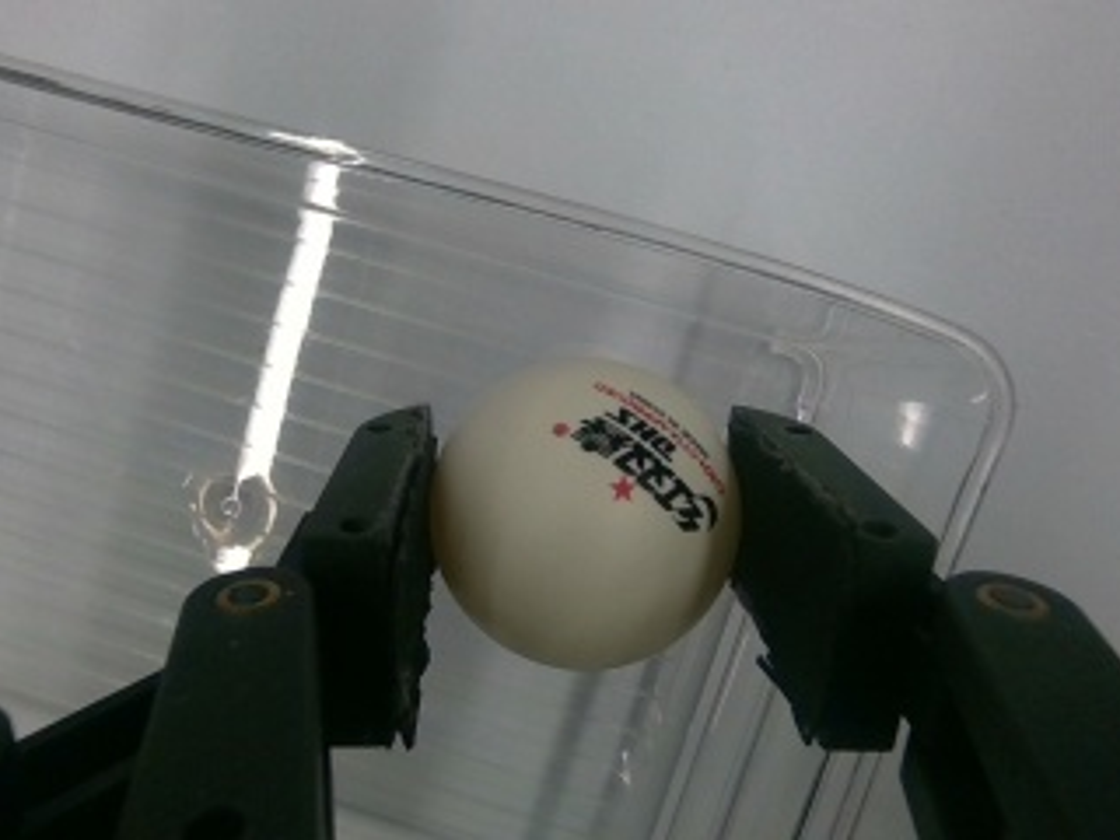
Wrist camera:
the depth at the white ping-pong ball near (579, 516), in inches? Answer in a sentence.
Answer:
Seen from the camera, the white ping-pong ball near (579, 516) lies at a depth of 2.8 in.
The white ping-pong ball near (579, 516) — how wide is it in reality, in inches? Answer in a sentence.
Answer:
The white ping-pong ball near (579, 516) has a width of 1.3 in.
